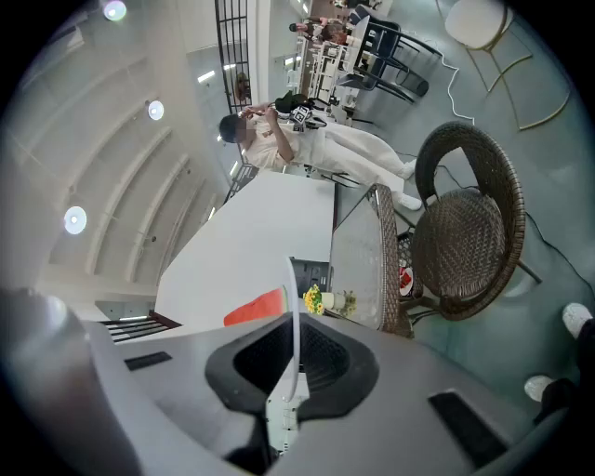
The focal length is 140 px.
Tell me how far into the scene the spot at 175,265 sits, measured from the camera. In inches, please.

Around 91.1 in.

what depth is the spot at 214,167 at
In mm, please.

Around 5175 mm.

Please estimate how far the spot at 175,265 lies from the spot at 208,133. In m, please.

Roughly 4.596 m.

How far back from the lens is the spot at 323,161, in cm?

Looks like 93.7 cm.

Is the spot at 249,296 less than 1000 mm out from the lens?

Nope.

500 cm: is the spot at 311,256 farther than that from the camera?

Nope.

